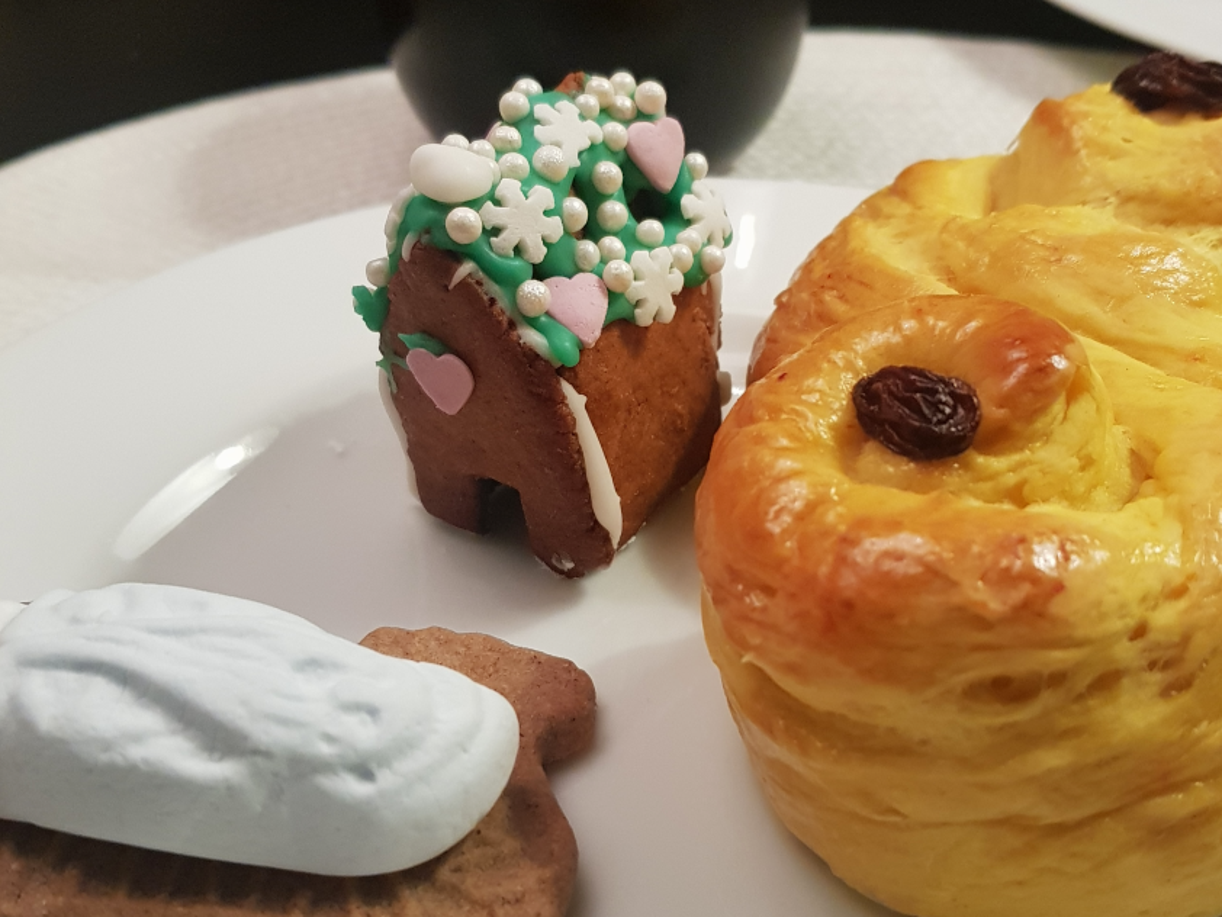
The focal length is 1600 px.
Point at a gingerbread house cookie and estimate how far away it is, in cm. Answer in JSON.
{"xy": [555, 317], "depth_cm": 15.9}
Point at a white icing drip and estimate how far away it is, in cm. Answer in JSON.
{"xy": [595, 467], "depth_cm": 16.8}
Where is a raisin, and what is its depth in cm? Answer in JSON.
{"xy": [1183, 84], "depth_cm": 17.7}
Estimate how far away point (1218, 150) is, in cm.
17.2
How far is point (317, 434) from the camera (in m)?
0.20
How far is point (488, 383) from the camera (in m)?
0.16
